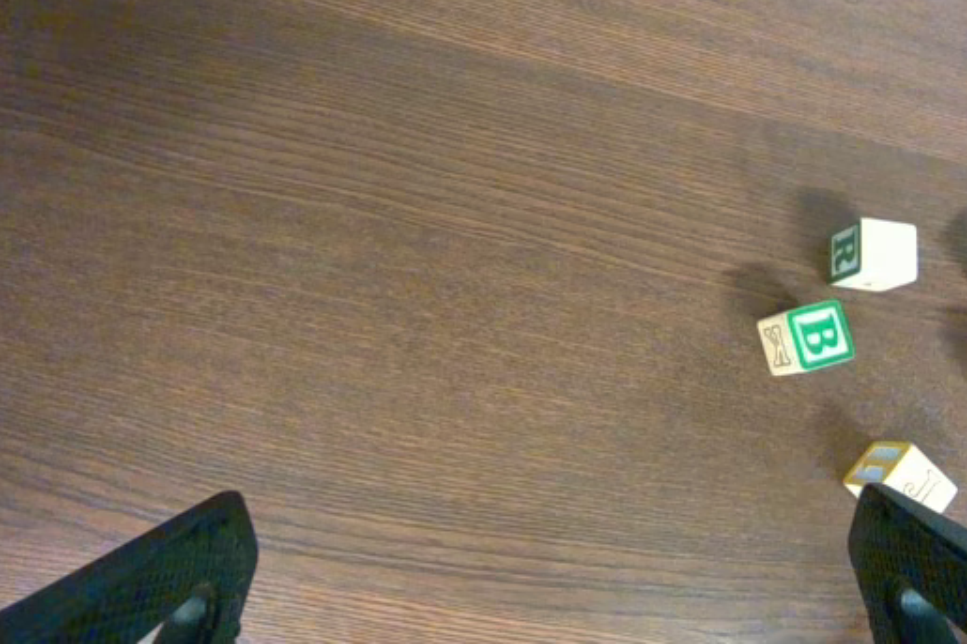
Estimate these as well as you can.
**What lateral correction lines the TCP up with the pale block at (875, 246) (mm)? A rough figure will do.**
The lateral shift required before the jaws line up with the pale block at (875, 246) is 161 millimetres to the right.

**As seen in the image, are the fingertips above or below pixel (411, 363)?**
The fingertips appear below pixel (411, 363) in the image.

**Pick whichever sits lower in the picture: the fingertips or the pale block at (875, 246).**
The fingertips are lower in the picture.

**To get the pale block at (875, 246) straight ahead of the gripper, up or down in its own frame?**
To aim directly at the pale block at (875, 246), the end effector must shift, in its own frame, down.

